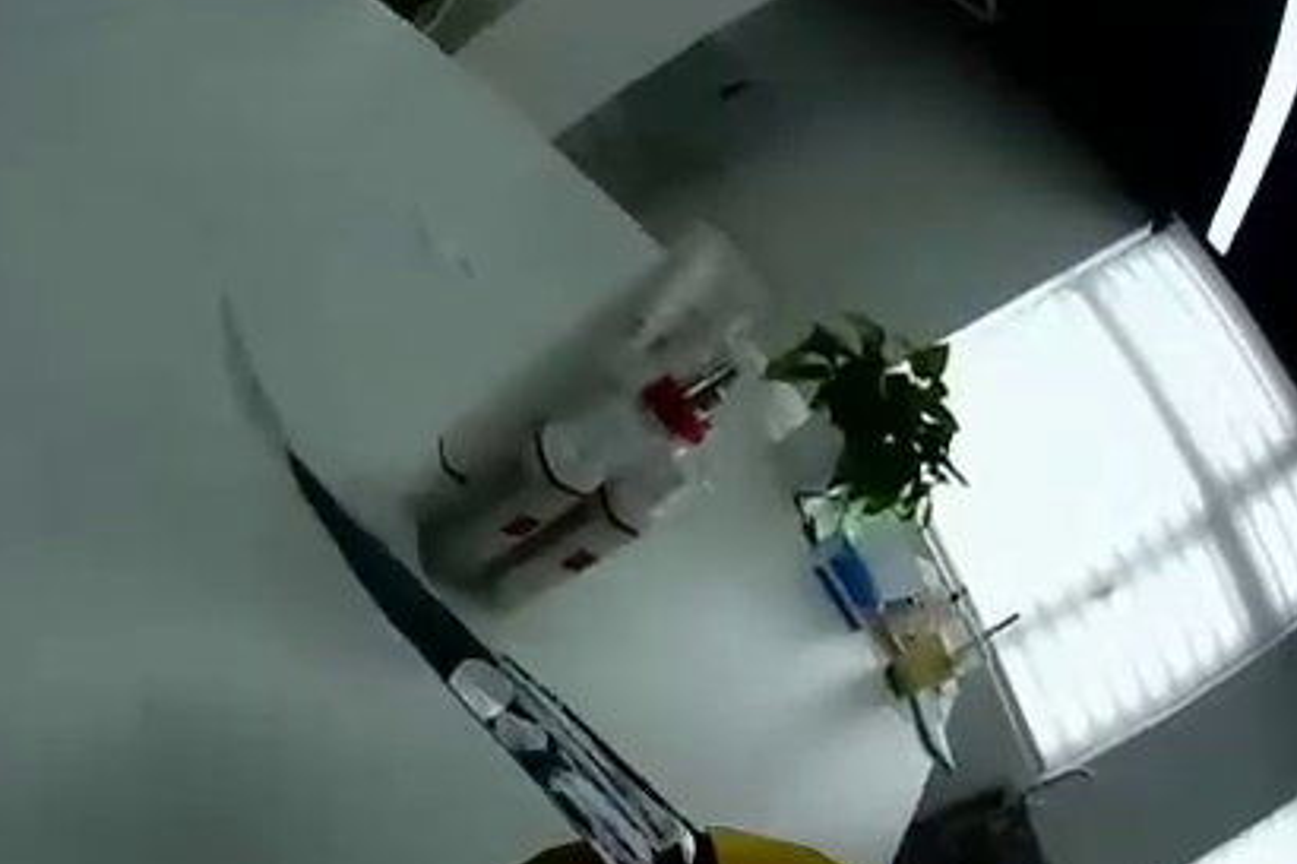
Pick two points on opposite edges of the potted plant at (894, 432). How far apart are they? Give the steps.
True size ≈ 33.6 cm
Edges: (843, 333), (928, 496)
Apparent size = √((928 - 843)² + (496 - 333)²) = 184 px
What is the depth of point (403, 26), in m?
0.642
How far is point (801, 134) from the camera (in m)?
2.644
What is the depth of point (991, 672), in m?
2.209
